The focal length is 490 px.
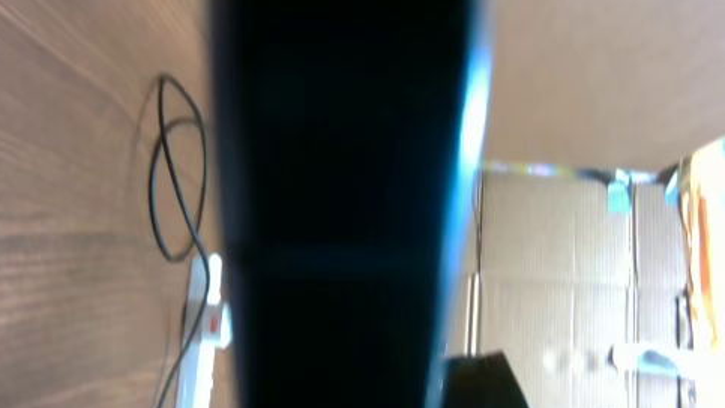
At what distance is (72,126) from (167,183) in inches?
6.67

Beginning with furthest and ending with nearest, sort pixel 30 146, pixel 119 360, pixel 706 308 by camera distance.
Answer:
pixel 706 308 > pixel 119 360 > pixel 30 146

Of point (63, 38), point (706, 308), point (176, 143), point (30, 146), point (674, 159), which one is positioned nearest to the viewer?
point (30, 146)

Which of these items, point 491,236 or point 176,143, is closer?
point 176,143

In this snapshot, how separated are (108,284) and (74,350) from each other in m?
0.06

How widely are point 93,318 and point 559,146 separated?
2.564ft

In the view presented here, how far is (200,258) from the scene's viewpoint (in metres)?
0.58

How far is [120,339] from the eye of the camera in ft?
1.32

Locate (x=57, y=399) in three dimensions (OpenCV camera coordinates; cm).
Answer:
(-20.9, 13.4, 31.5)

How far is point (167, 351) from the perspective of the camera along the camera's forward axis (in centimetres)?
51.0

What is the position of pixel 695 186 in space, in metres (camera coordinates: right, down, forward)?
(0.664, -0.034, 1.014)

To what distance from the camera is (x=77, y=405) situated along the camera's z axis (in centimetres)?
33.8

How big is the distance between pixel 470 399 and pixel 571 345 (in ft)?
2.65

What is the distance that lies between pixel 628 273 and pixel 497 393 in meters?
0.86

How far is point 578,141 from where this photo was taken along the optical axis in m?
0.85

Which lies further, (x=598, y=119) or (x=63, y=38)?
(x=598, y=119)

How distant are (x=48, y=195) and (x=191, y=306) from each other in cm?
29.8

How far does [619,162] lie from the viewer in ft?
3.06

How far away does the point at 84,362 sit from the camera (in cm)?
34.7

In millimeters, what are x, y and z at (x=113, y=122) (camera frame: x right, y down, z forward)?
(-194, -64, 368)

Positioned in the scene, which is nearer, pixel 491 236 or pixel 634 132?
pixel 634 132

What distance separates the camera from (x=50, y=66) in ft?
0.94

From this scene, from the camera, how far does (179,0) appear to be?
481 mm
